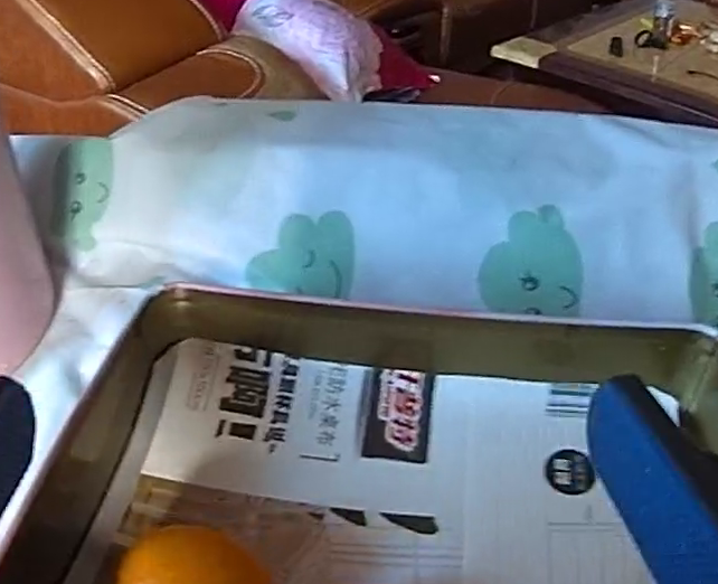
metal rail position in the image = Not in frame.
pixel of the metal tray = (x=418, y=331)
